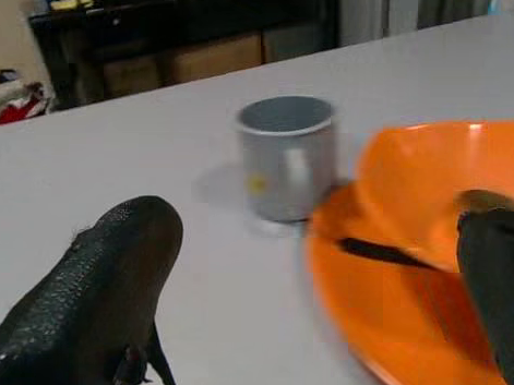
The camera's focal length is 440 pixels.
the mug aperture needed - 6.7 centimeters.
